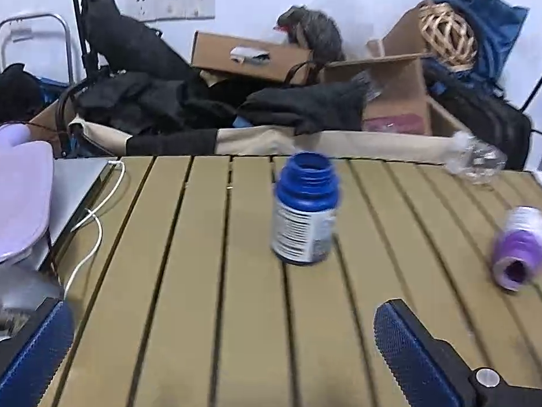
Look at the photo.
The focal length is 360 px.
[INFO] measured depth of the tan slatted table at [202, 350]: 10.3 in
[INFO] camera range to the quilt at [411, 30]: Not in view
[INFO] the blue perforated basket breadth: Can't see any blue perforated basket
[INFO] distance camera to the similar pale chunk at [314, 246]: Not in this picture
